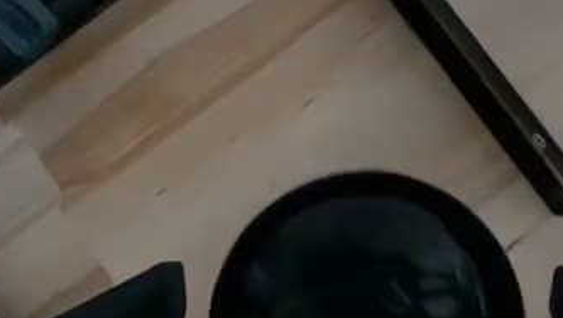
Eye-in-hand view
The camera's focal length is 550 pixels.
### Tell me how far into the scene the spot at x=345, y=63 sits, measured from the camera. A rough figure will do.
Approximately 10 inches.

### Between the spot at x=360, y=17 and the spot at x=504, y=98, which is nearer the lens?
Should be the spot at x=504, y=98.

### What's the camera depth reading for the spot at x=259, y=26? A rough figure will do.
I'd estimate 10 inches.

### Give the depth of the spot at x=119, y=90 relative to the camera. A rough figure will do.
About 11 inches.

### Report the depth value at the spot at x=366, y=43. A rough figure will do.
I'd say 10 inches.

### How far is the spot at x=509, y=200 from where the picture was taken? A rough figure will do.
Depth: 9 inches.

